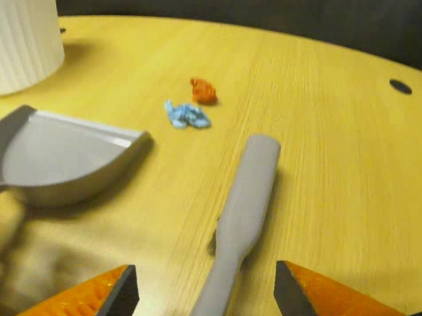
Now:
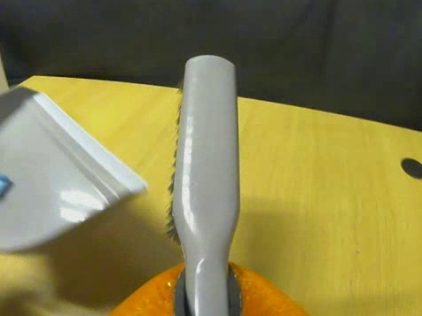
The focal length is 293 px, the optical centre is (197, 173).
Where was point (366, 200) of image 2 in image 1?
[357, 95]
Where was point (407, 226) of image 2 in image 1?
[391, 115]
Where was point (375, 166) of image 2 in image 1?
[363, 78]
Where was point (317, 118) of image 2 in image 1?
[316, 45]
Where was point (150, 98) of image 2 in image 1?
[171, 29]
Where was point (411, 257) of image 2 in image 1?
[397, 133]
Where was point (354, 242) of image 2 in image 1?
[350, 117]
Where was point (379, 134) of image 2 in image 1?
[367, 60]
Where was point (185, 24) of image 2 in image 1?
out of view
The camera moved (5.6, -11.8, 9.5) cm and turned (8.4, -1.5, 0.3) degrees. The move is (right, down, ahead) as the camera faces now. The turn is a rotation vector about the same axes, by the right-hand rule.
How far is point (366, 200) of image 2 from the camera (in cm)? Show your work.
Match in image 1: (357, 95)
Lens distortion: too large to triangulate
Depth ≈ 30.9 cm
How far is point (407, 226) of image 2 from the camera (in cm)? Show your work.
Match in image 1: (391, 115)
Lens distortion: too large to triangulate
Depth ≈ 27.4 cm
